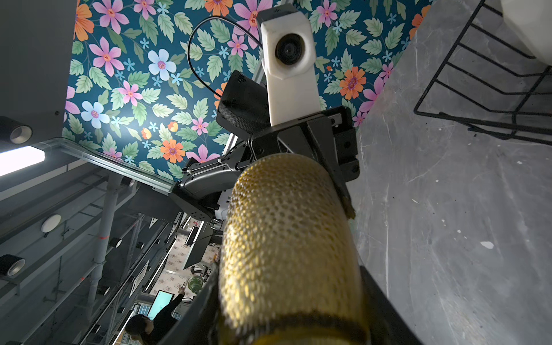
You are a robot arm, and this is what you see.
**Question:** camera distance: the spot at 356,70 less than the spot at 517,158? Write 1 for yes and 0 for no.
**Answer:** 0

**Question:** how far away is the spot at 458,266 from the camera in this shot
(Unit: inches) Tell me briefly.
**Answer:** It's 10.8 inches away.

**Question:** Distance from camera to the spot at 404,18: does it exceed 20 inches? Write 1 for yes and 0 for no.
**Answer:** 1

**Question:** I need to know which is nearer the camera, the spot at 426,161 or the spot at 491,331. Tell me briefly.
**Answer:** Looks like the spot at 491,331.

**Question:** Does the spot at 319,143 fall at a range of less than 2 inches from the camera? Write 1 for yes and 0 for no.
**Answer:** 0

